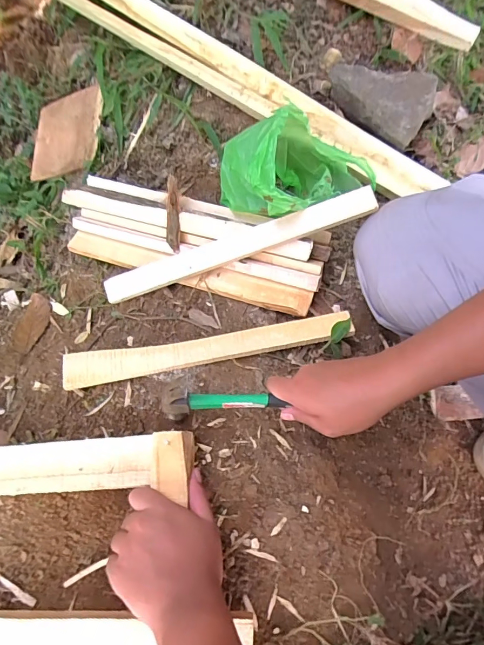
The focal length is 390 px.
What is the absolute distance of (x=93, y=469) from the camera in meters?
0.458

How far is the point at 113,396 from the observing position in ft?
1.720

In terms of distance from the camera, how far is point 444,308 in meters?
0.439

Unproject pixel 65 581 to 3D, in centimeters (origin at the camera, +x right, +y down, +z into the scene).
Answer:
(-19.6, 28.7, 43.4)

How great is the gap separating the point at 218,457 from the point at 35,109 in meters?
0.894

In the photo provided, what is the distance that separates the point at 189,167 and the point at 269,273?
11.26 inches

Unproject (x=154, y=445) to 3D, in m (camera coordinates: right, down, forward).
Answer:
(-0.102, 0.144, 0.456)

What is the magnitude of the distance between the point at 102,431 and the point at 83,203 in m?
0.366

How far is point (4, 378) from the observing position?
573 mm

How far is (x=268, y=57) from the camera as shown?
28.23 inches

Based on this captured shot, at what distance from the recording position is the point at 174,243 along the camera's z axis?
1.922ft

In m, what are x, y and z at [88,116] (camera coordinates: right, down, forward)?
(-0.316, -0.424, 0.807)

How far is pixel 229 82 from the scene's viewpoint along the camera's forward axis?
0.687 m

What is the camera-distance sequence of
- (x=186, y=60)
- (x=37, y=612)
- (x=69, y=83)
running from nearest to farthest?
(x=37, y=612) → (x=186, y=60) → (x=69, y=83)

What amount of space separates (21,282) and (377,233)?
62.7 centimetres

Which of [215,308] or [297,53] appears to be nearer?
[215,308]

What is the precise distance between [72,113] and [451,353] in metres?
0.866

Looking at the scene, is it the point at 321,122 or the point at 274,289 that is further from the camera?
the point at 321,122

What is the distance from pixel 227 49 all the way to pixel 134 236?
0.386 meters

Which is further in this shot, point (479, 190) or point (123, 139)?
point (123, 139)

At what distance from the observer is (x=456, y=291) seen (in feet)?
1.418

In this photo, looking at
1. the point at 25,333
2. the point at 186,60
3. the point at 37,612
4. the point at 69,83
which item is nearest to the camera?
the point at 37,612

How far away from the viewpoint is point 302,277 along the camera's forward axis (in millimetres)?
552
